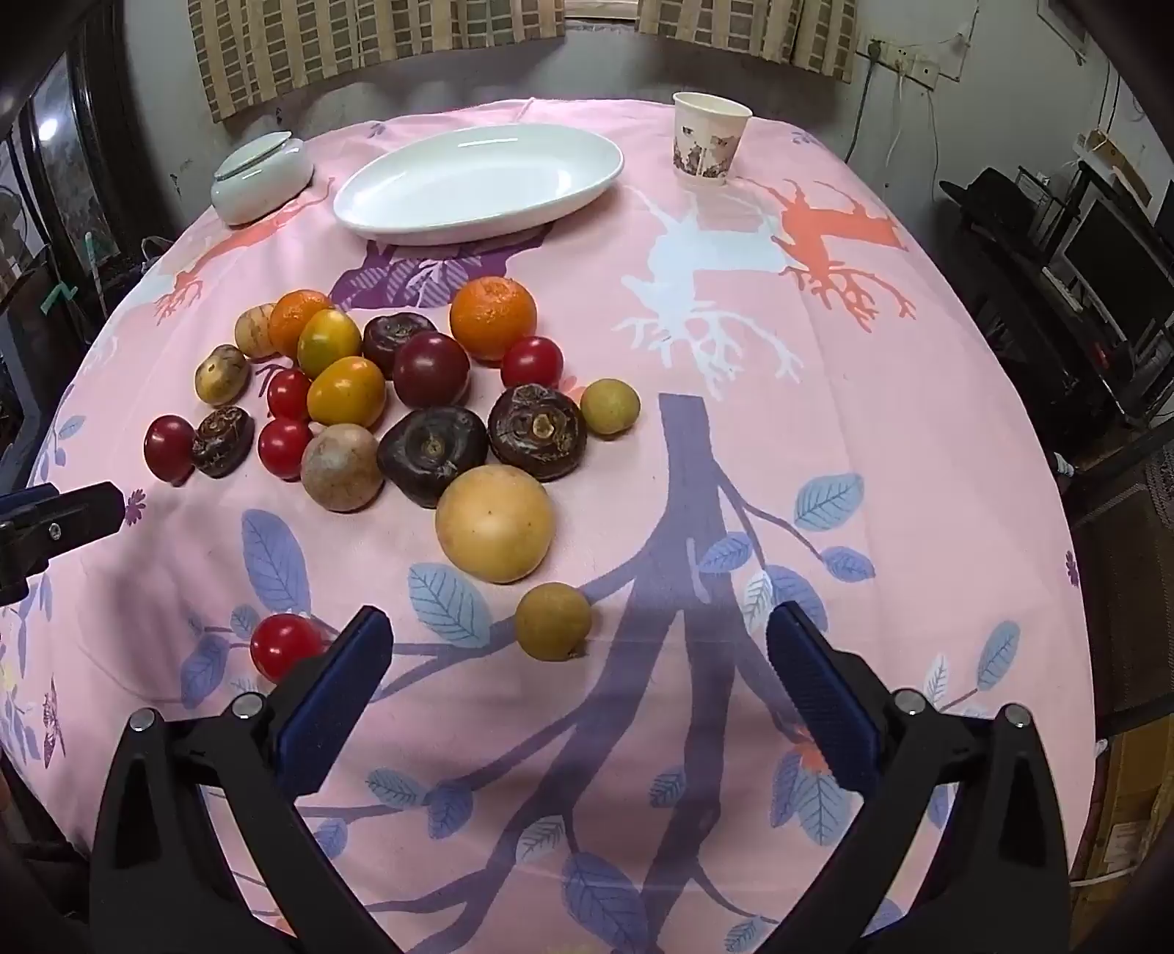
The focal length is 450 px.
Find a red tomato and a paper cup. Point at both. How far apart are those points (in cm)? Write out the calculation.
Red tomato: at (536, 359), depth ≈ 20.7 cm
Paper cup: at (706, 124), depth ≈ 28.5 cm
Gap in the image plane ≈ 27.7 cm
Depth gap = 28.5 - 20.7 = 7.8 cm
Straight-line distance = sqrt(gap in the image plane^2 + depth gap^2) = sqrt(27.7^2 + 7.8^2) = 28.8 cm
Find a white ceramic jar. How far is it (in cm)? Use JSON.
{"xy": [271, 166], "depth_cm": 32.3}
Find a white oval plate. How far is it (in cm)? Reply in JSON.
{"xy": [486, 180], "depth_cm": 34.4}
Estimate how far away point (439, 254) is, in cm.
28.7
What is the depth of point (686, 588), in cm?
17.7
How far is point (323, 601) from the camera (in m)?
0.170
